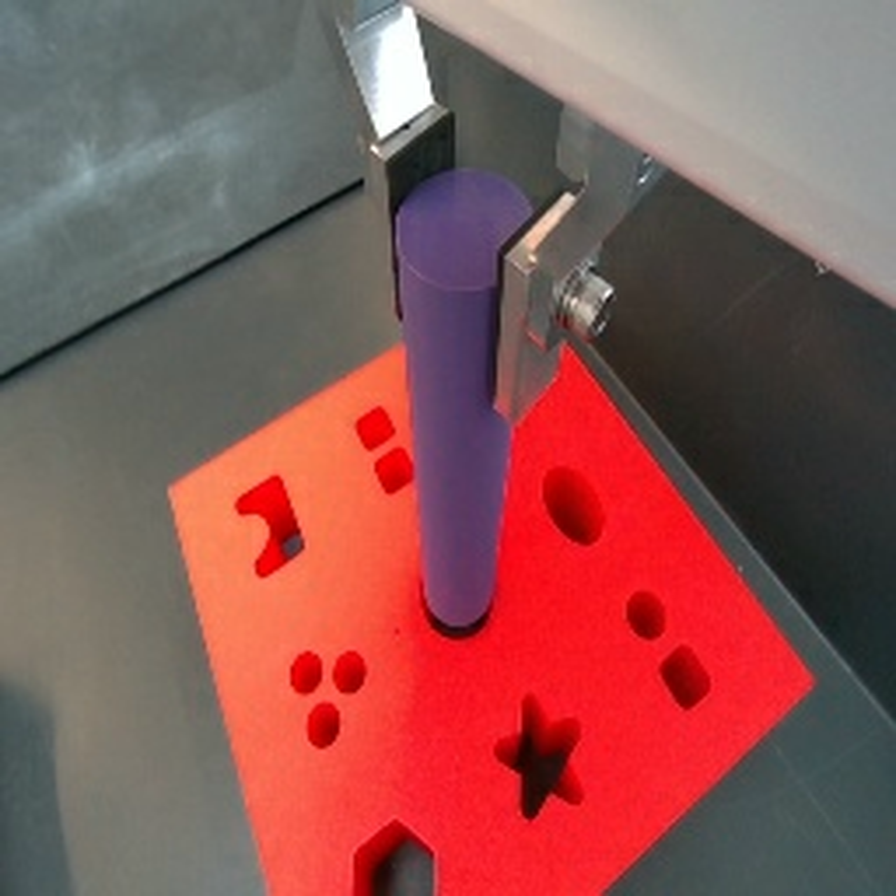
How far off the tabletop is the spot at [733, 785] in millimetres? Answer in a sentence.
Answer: It's 0 millimetres up.
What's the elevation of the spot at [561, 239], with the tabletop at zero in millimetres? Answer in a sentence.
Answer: Its height is 219 millimetres.
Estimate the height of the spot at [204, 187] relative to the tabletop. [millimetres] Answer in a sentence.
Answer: It's 35 millimetres up.
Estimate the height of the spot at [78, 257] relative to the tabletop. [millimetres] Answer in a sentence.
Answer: It's 33 millimetres up.
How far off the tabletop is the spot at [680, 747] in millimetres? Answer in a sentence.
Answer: It's 49 millimetres up.
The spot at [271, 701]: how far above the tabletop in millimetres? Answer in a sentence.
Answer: Its height is 51 millimetres.
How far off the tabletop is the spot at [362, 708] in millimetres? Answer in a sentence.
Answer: Its height is 50 millimetres.
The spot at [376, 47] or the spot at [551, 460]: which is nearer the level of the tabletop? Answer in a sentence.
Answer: The spot at [551, 460] is lower.
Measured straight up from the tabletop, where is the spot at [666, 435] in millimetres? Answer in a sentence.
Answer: Its height is 0 millimetres.
